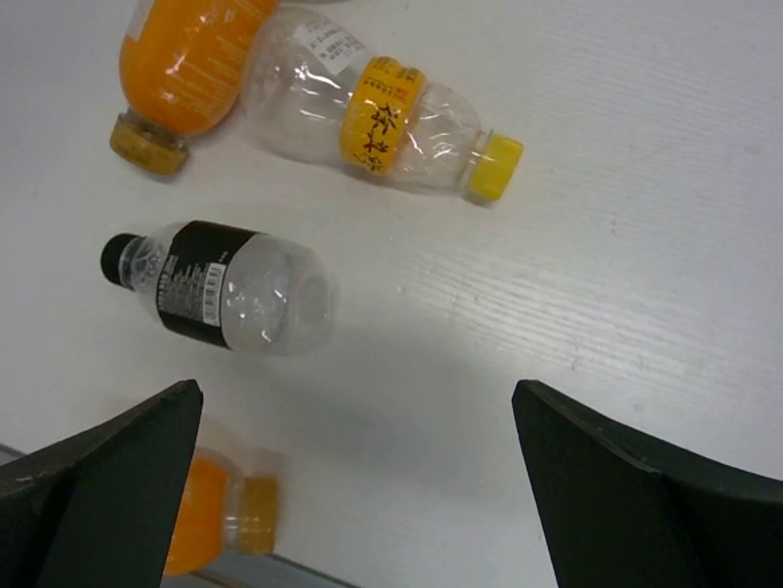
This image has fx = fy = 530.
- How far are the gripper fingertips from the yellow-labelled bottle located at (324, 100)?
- 17.3 centimetres.
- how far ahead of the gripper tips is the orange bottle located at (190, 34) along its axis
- 19.5 centimetres.
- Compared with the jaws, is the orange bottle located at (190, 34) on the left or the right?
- Left.
